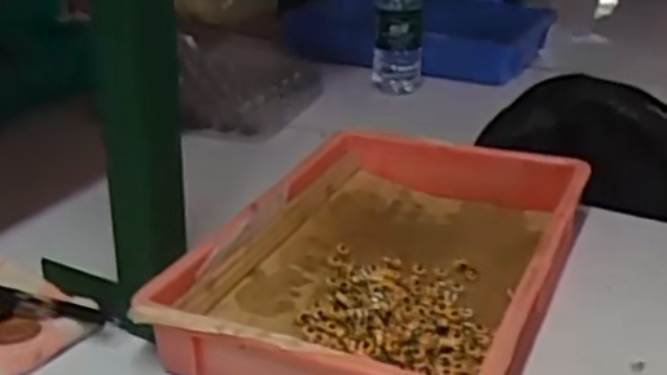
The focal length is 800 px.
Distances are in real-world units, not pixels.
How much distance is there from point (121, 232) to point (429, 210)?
313 millimetres

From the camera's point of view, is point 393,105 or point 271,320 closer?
point 271,320

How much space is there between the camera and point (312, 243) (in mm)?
693

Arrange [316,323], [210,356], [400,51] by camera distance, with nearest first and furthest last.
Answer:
[210,356] < [316,323] < [400,51]

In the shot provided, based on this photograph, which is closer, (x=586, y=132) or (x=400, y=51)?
(x=586, y=132)

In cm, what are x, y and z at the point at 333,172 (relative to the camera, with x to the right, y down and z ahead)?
(-0.1, -1.4, 77.9)

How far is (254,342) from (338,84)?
72.5cm

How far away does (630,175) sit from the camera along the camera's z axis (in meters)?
0.774

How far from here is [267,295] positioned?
62.1 centimetres

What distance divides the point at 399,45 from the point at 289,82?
16.2 centimetres

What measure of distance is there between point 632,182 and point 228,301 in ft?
1.341

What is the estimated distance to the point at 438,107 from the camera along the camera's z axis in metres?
1.166

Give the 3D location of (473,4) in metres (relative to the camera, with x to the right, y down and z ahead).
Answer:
(0.244, -0.321, 1.440)

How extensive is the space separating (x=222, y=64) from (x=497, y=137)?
0.510 m

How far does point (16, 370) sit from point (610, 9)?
1410mm

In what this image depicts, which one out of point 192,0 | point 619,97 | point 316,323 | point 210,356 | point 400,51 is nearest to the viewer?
point 210,356

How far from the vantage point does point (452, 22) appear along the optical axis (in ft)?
4.451

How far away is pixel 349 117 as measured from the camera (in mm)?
1129

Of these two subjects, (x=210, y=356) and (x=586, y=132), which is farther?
(x=586, y=132)

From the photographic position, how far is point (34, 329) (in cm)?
57.5

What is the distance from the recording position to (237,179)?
1.006 metres

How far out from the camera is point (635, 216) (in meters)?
0.778

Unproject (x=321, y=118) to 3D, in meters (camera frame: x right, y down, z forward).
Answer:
(-0.016, -0.091, 1.064)
